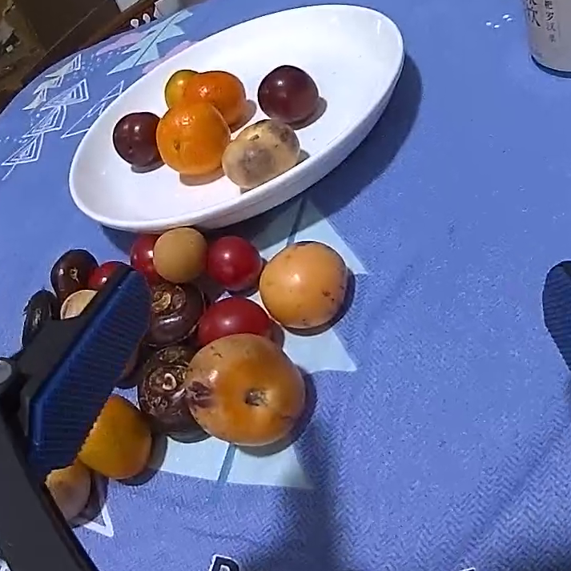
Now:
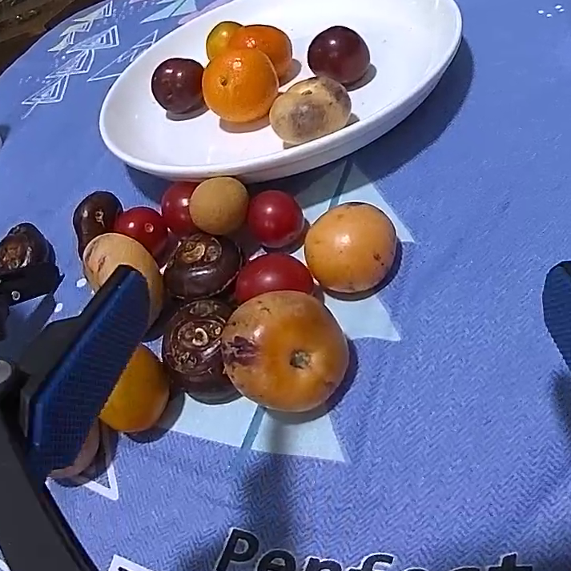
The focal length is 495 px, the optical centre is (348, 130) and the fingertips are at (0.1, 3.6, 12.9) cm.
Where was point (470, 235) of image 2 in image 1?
[420, 261]
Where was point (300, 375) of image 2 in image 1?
[257, 411]
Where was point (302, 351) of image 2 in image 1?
[256, 390]
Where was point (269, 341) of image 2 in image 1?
[223, 383]
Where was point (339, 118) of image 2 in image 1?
[287, 159]
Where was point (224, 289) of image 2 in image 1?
[190, 335]
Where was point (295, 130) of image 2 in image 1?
[245, 175]
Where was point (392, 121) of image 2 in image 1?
[340, 155]
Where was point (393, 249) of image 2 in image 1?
[344, 283]
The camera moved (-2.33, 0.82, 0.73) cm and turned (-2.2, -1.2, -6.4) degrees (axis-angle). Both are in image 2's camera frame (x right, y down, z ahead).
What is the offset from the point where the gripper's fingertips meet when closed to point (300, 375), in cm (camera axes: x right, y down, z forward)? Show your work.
Match in image 1: (257, 411)
Lens distortion: too large to triangulate
Depth by eye ≈ 15.0 cm
Right of the camera ≈ -1.6 cm
Down from the camera ≈ 8.2 cm
From the fingertips = (right, down, depth) − fingertips = (-1.6, 8.2, 15.0) − (0.1, 3.6, 12.9) = (-1.7, 4.6, 2.1) cm
Between the fingers? no
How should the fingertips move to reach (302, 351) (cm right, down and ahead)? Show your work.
Match in image 1: (256, 390)
Lens distortion: too large to triangulate
Depth by eye ≈ 15.3 cm
Right of the camera ≈ -1.5 cm
Down from the camera ≈ 7.4 cm
From the fingertips = (right, down, depth) − fingertips = (-1.5, 7.4, 15.3) − (0.1, 3.6, 12.9) = (-1.6, 3.8, 2.4) cm
Between the fingers? no
